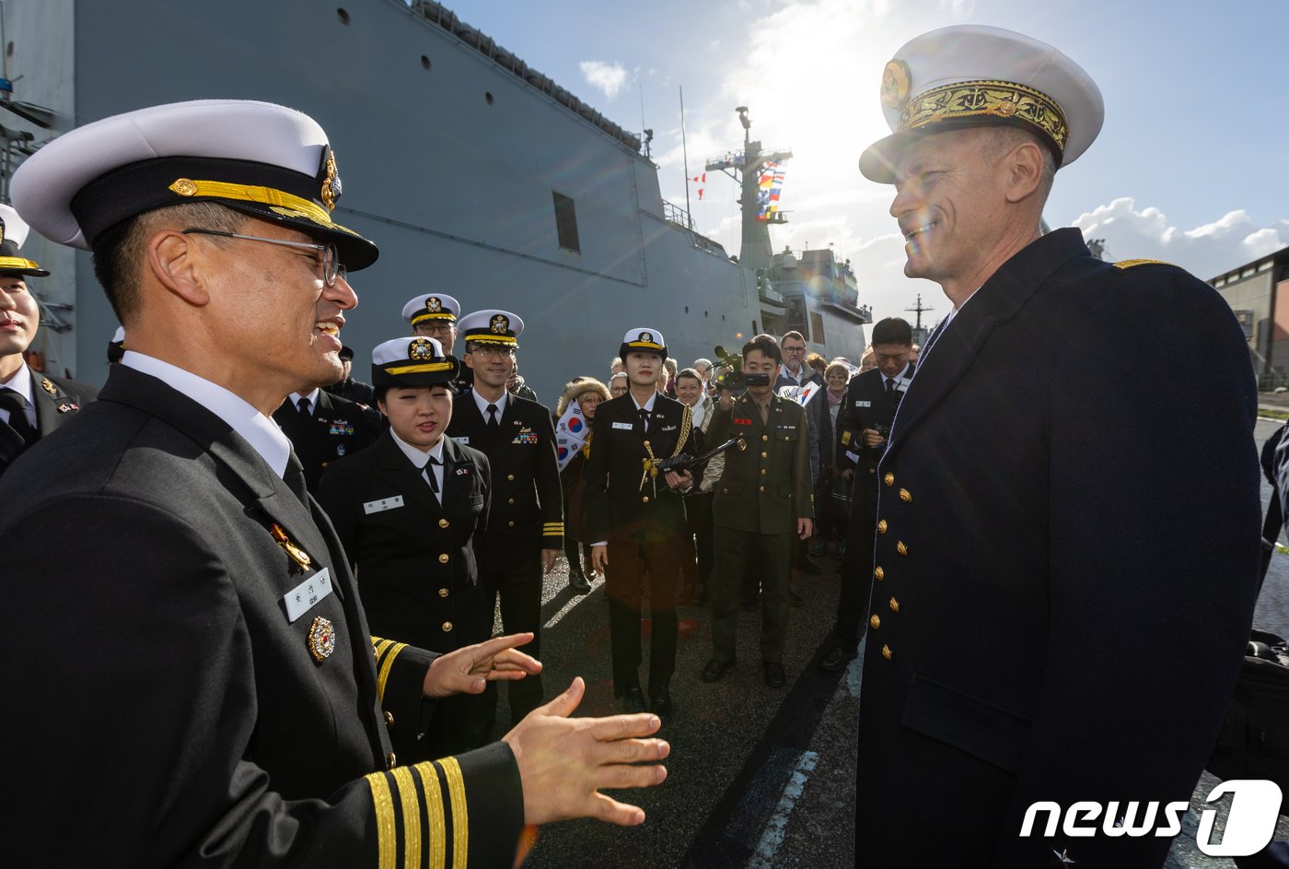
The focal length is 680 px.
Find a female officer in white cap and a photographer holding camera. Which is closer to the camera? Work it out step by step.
Female officer in white cap: pixel (418, 522), depth ≈ 188.8 cm
Photographer holding camera: pixel (860, 469), depth ≈ 291.9 cm
Comparison: 188.8 < 291.9
Answer: female officer in white cap
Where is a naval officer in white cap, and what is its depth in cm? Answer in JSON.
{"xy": [1043, 497], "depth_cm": 100.1}
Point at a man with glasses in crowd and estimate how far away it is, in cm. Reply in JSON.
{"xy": [513, 482], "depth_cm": 250.1}
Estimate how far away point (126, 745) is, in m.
0.741
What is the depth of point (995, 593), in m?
1.034
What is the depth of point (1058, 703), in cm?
92.3
